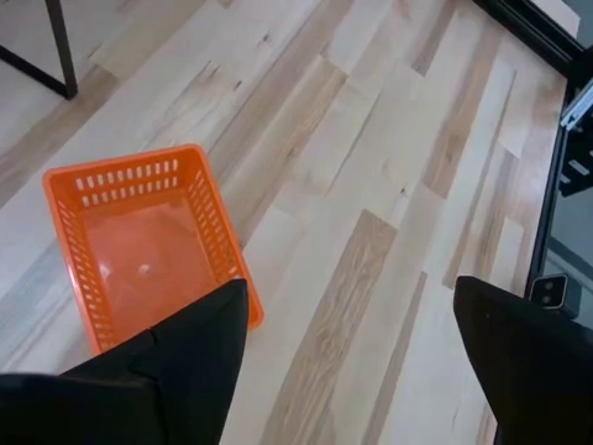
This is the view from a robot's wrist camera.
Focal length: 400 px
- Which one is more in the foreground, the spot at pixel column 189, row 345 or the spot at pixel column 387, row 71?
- the spot at pixel column 189, row 345
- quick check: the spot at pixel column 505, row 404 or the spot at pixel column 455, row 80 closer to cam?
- the spot at pixel column 505, row 404
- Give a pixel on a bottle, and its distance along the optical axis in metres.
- No bottle in view, so I can't say.
